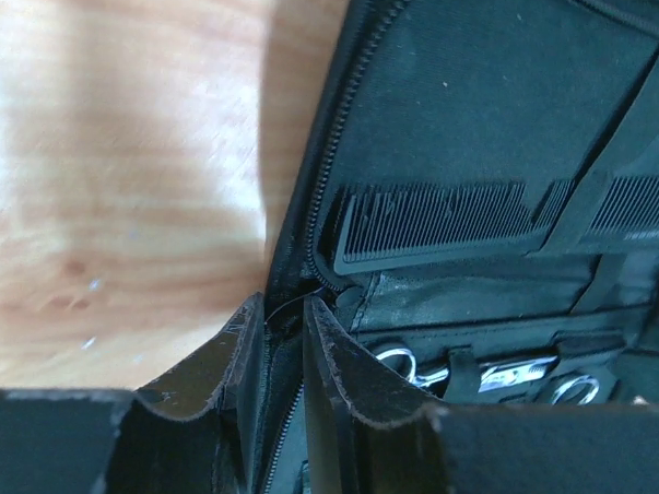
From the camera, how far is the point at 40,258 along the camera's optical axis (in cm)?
11.4

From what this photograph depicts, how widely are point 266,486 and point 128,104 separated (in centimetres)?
13.3

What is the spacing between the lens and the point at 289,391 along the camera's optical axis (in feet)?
0.51

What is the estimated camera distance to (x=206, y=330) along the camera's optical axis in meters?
0.14

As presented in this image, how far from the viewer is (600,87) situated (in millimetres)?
161

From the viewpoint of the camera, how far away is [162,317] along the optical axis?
13.6 centimetres

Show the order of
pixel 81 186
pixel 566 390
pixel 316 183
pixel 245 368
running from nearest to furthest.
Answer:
pixel 245 368
pixel 81 186
pixel 316 183
pixel 566 390

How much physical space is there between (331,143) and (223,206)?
3.5cm

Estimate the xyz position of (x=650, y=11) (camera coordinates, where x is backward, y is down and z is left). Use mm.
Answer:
(-156, -73, -99)

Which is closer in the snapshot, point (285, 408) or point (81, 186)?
point (81, 186)

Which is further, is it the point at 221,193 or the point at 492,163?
the point at 492,163

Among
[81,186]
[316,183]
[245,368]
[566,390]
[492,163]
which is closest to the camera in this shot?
[245,368]

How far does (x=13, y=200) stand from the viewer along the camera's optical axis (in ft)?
0.35

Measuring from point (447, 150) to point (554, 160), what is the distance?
44mm

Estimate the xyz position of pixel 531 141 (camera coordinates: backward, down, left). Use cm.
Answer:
(-15.9, -3.4, -6.5)

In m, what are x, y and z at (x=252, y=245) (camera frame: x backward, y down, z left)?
(-0.141, 0.000, 0.023)

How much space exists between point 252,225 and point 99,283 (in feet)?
0.15

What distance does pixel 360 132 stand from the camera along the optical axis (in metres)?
0.13

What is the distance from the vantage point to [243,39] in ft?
0.38

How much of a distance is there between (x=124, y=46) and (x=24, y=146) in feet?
0.11

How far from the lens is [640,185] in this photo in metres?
0.19

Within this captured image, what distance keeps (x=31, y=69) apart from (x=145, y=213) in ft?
0.14
